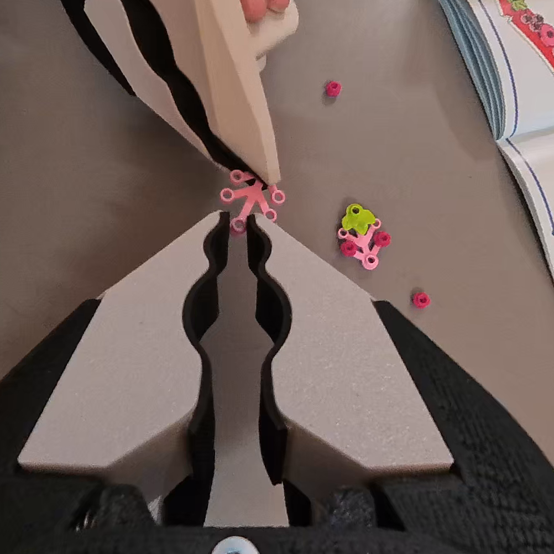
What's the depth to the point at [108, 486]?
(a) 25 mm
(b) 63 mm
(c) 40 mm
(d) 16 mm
(b) 63 mm
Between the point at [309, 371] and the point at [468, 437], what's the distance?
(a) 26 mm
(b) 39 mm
(a) 26 mm
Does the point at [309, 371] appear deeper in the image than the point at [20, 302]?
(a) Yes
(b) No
(b) No
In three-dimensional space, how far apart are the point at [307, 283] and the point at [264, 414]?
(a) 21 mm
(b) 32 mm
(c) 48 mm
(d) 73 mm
(b) 32 mm
